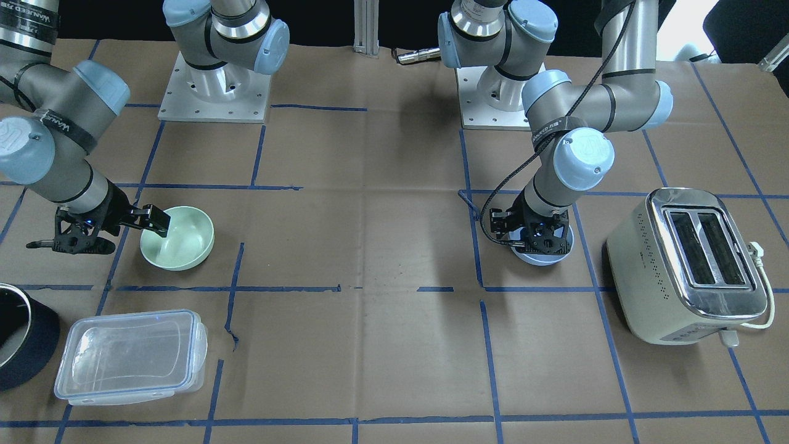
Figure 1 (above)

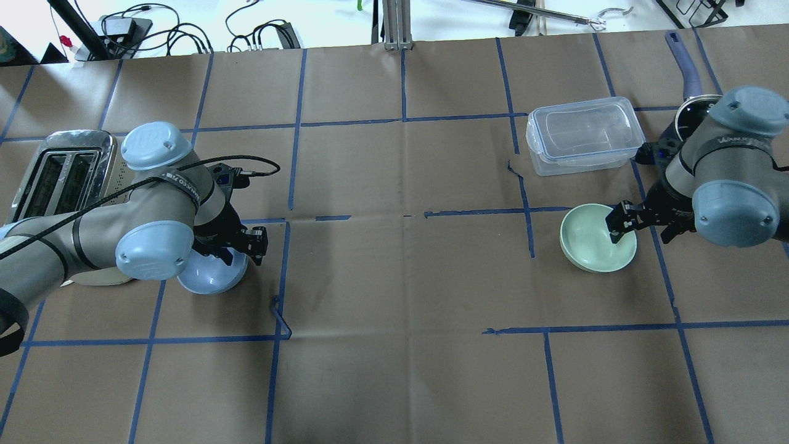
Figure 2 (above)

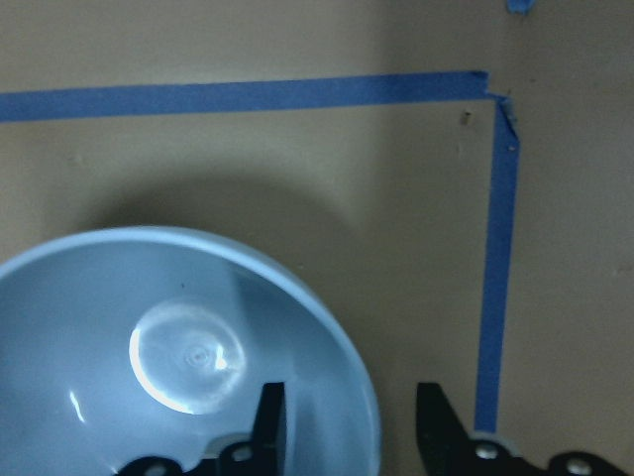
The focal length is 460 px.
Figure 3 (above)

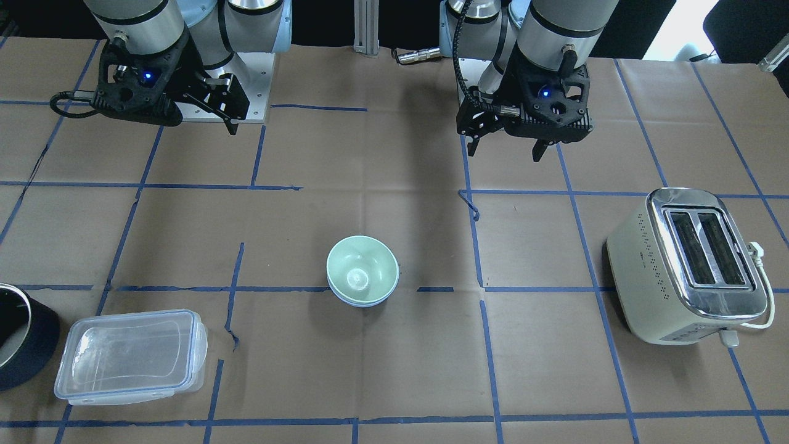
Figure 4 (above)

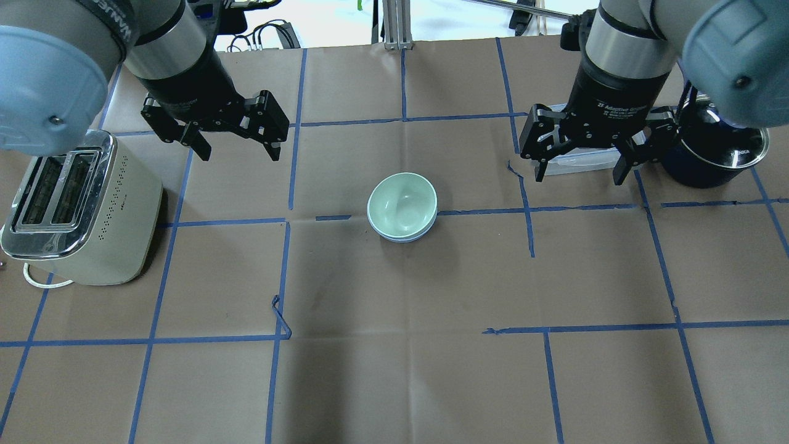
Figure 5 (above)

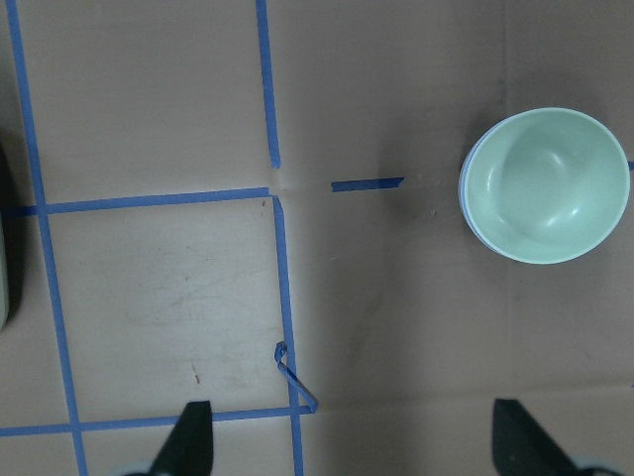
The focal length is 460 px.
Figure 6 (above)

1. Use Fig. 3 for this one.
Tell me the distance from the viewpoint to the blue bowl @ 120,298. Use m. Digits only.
0.168
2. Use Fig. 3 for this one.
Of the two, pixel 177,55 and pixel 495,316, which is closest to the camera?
pixel 177,55
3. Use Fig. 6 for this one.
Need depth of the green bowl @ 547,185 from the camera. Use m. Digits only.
0.459
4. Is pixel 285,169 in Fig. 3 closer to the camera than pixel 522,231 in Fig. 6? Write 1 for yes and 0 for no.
1
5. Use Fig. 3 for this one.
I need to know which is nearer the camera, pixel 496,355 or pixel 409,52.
pixel 409,52
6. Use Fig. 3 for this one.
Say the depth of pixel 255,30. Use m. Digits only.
0.156
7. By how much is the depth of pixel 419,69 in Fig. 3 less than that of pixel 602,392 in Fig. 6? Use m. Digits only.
0.343
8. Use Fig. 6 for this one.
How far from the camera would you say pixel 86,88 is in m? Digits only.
0.451
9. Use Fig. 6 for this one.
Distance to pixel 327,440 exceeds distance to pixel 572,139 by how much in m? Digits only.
0.084
